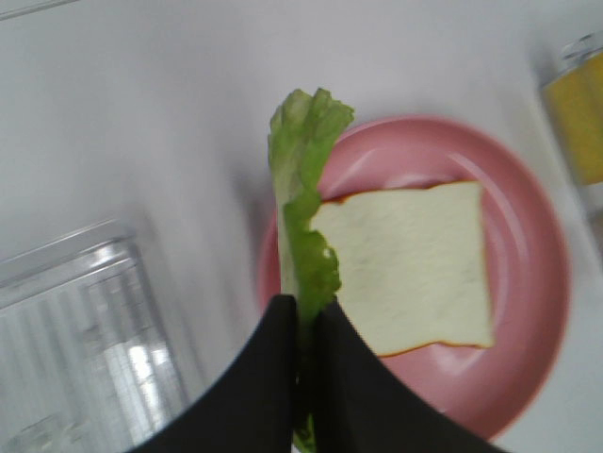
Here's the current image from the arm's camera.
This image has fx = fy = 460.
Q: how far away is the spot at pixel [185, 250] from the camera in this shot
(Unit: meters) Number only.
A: 0.293
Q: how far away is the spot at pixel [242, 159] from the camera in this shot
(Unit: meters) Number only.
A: 0.309
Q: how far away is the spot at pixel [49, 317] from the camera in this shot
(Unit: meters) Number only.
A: 0.271
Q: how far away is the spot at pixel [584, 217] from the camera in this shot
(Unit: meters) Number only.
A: 0.357
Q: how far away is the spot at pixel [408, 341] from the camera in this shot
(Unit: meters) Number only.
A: 0.289
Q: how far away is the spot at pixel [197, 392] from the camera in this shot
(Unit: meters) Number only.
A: 0.281
